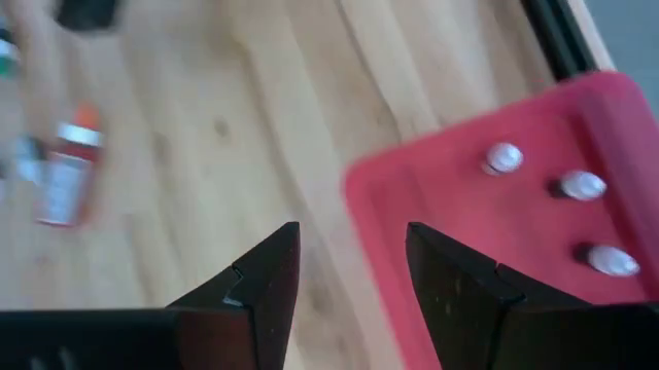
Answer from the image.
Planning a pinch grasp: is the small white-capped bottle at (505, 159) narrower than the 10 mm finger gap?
no

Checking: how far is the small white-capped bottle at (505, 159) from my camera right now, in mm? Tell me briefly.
226 mm.

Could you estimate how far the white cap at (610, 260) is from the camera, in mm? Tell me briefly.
It's 215 mm away.

